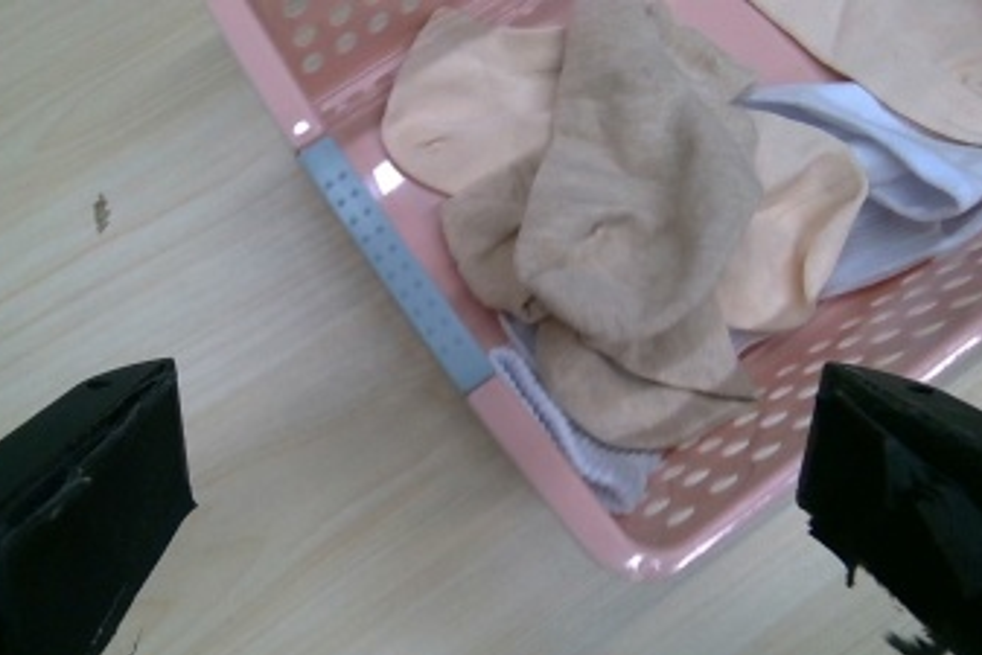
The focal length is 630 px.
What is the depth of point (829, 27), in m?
0.261
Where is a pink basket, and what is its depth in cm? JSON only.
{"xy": [319, 48], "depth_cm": 23.2}
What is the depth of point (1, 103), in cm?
25.8
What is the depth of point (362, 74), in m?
0.254
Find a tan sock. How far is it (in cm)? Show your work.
Location: (814, 181)
Endpoints: (773, 329), (814, 130)
Apparent size = sqrt((814 - 773)^2 + (329 - 130)^2) = 203 px
True size ≈ 7.4 cm
Distance from the camera = focal length * true size / apparent size = 630 * 7.4 / 203 = 23.0 cm
